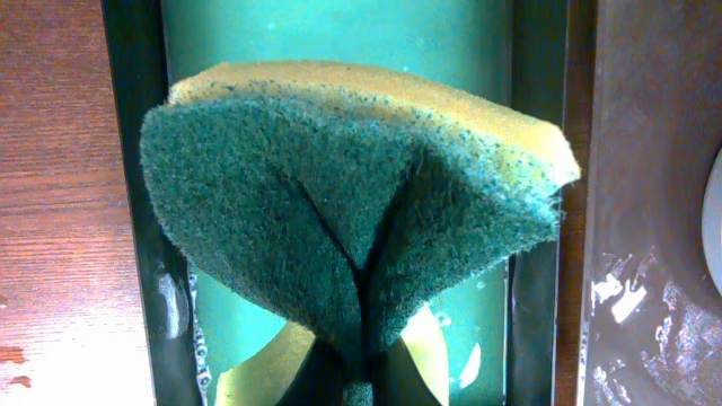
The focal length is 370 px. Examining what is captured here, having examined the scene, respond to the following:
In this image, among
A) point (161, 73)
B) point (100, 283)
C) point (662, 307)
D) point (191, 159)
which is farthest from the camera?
point (662, 307)

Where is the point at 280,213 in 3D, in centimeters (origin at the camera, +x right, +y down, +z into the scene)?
(-1.5, 0.2, 6.7)

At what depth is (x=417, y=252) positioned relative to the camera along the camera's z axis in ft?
0.216

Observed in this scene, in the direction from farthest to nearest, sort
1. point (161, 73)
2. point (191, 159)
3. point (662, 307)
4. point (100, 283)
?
1. point (662, 307)
2. point (100, 283)
3. point (161, 73)
4. point (191, 159)

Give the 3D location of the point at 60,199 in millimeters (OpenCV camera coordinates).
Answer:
(-158, -3, 190)

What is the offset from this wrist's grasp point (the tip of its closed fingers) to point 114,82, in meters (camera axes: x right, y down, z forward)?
(-0.097, -0.082, 0.048)

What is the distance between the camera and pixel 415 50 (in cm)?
18.8

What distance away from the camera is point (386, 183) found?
63 mm

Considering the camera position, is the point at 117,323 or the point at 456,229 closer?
the point at 456,229

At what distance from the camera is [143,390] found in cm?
20.4

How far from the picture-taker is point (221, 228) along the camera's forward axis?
68 millimetres

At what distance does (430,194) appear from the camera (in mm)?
62

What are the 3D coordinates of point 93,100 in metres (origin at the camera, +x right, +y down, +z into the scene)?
(-0.138, -0.053, 0.186)

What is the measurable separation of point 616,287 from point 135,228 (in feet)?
0.838

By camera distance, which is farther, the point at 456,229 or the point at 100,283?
the point at 100,283

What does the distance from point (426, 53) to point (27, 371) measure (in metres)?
0.275

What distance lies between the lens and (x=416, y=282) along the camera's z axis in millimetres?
68

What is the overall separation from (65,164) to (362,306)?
0.197m

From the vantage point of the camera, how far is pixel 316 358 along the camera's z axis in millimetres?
69

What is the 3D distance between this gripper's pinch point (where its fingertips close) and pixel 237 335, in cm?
13.1

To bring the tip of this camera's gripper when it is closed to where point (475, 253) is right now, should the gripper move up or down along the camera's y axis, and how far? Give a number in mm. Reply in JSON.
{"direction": "up", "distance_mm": 25}

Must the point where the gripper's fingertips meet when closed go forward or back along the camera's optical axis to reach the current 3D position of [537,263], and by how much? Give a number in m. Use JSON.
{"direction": "forward", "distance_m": 0.085}

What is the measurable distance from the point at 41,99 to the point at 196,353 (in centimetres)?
15.3

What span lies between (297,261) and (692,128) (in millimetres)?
249

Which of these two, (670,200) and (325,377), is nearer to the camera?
(325,377)

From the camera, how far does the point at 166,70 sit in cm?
17.8

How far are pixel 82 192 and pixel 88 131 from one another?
3.2 cm
